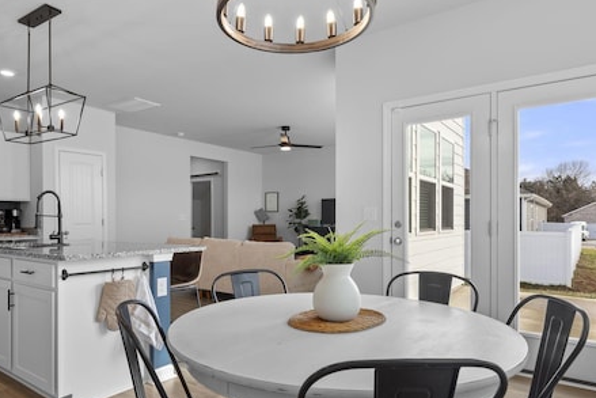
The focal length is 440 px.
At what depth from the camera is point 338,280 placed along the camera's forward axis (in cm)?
157

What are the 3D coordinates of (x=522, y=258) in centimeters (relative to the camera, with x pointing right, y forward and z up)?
(156, 309, -42)

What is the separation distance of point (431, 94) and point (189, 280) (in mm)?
2839

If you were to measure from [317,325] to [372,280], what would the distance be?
7.56ft

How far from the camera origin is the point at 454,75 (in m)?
3.41

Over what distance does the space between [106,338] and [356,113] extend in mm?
2644

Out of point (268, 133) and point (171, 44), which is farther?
point (268, 133)

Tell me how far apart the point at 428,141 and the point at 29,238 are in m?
4.45

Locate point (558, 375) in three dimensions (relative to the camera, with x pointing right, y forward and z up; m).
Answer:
(0.71, 1.19, -0.49)

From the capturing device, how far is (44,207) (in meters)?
5.62

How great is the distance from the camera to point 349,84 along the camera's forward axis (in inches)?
155

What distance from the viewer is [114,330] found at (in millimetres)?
2684

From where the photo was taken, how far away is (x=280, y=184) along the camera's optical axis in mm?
9966

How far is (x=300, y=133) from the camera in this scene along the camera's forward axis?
8.14 m

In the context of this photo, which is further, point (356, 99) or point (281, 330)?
point (356, 99)

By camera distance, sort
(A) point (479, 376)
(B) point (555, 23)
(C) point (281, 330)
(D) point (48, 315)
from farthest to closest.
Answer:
(B) point (555, 23) > (D) point (48, 315) > (C) point (281, 330) > (A) point (479, 376)

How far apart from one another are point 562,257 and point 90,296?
3063 mm

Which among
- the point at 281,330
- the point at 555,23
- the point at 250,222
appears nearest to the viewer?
the point at 281,330

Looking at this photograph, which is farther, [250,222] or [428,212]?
[250,222]

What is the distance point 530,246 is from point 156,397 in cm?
268

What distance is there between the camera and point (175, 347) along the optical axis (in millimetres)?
1275

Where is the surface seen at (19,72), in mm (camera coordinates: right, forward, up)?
(-2973, 4696, 1339)

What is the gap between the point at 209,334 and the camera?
138 cm
